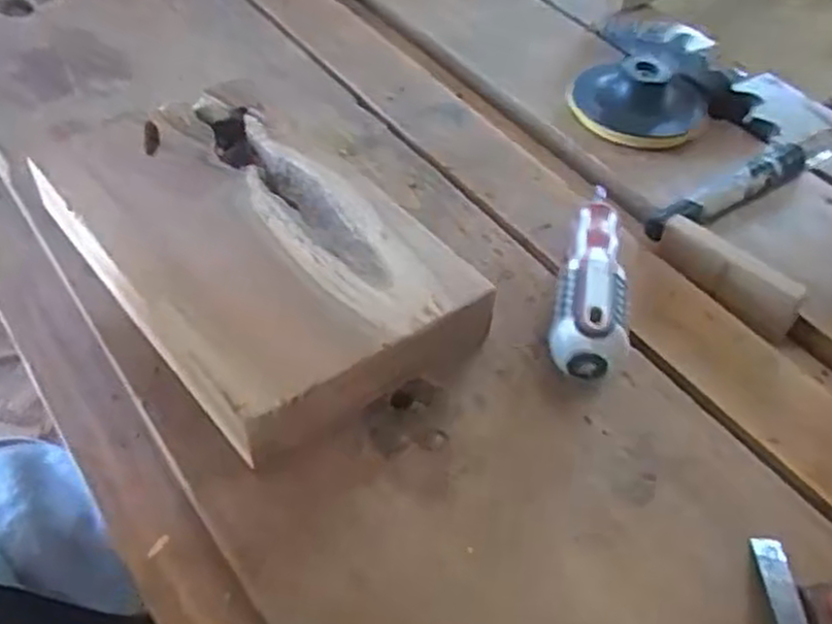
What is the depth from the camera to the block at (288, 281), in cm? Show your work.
Edge pixels: (72, 120), (324, 431)
True span parallel to the image plane: about 19.1 cm
Span in pixels = sqrt((324 - 72)^2 + (431 - 120)^2) = 400 px
Focal length: about 790 px
Depth = focal length * true span / span in pixels = 790 * 19.1 / 400 = 37.7 cm
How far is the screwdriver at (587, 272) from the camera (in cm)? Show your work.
Edge pixels: (597, 186), (596, 379)
True span parallel to the image plane: about 9.4 cm
Span in pixels = sqrt((597 - 596)^2 + (379 - 186)^2) = 193 px
Depth = focal length * true span / span in pixels = 790 * 9.4 / 193 = 38.5 cm
